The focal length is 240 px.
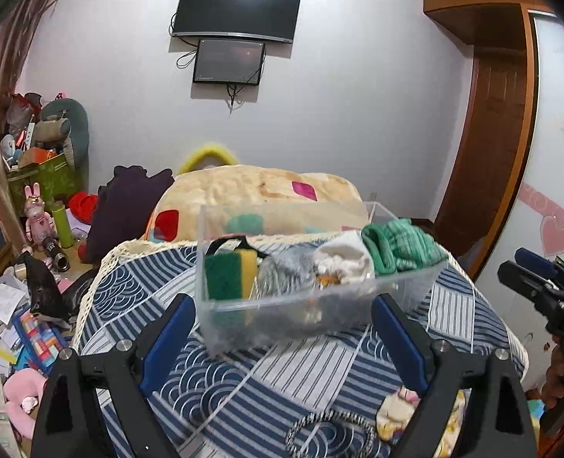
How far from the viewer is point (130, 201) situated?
587 millimetres

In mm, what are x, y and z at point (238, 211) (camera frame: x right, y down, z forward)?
(-54, -21, 289)

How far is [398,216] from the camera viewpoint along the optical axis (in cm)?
206.0

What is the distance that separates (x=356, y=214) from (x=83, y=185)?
1.733 metres

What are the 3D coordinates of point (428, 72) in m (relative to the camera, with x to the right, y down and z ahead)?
(1.209, -1.303, 1.358)

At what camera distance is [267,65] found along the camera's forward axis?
1.195 metres

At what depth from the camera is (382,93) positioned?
1413 mm

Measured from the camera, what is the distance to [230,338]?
17.6 centimetres

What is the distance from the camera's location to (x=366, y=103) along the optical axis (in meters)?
1.442

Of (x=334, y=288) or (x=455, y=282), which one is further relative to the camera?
(x=455, y=282)

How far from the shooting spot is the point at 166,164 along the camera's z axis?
4.494 feet

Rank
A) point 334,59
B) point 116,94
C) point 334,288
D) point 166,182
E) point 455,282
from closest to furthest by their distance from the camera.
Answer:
point 334,288 < point 455,282 < point 166,182 < point 116,94 < point 334,59

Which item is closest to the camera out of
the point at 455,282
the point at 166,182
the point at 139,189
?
the point at 455,282

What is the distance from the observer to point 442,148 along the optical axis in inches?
69.53

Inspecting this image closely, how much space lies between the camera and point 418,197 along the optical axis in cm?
200.2

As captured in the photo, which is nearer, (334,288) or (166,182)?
(334,288)

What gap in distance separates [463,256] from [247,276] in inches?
78.02

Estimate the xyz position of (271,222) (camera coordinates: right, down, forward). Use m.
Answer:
(-0.013, -0.008, 0.310)

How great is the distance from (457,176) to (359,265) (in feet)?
7.535

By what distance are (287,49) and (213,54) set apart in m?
0.453

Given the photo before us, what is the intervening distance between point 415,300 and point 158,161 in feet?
5.108

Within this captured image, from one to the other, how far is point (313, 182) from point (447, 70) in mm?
1904

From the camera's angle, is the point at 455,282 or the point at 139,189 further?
the point at 139,189
